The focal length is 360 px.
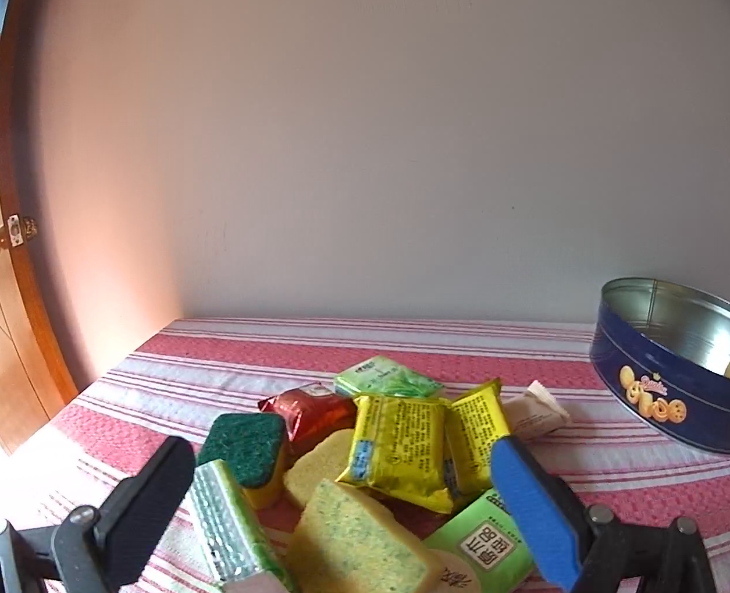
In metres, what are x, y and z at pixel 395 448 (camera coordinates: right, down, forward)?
(0.017, 0.077, 0.170)

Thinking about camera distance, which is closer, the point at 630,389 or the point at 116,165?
the point at 630,389

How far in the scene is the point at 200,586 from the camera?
12.2 cm

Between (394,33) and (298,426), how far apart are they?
41.1cm

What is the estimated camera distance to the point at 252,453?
0.187 m

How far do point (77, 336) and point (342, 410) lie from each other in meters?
0.698

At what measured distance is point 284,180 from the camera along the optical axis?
1.346ft

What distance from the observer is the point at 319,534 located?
0.418 ft

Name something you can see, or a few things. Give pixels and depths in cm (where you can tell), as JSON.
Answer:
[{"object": "silver-topped sponge", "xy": [235, 539], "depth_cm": 10.9}, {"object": "green-topped sponge", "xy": [247, 446], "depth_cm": 19.2}, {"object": "yellow sponge", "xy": [360, 560], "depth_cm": 11.0}, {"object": "red striped tablecloth", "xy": [643, 493]}, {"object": "green packet", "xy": [480, 563], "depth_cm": 11.5}]

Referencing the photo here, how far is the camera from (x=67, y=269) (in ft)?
1.718

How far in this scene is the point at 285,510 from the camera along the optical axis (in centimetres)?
17.5

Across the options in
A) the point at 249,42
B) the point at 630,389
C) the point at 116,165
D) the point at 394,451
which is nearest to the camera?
the point at 394,451

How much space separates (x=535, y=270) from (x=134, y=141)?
58.3 centimetres

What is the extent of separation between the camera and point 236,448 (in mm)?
190

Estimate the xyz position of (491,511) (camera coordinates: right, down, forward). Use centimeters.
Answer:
(6.3, 10.1, 14.1)

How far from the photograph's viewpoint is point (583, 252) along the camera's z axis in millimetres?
373

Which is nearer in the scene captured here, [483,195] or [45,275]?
[483,195]
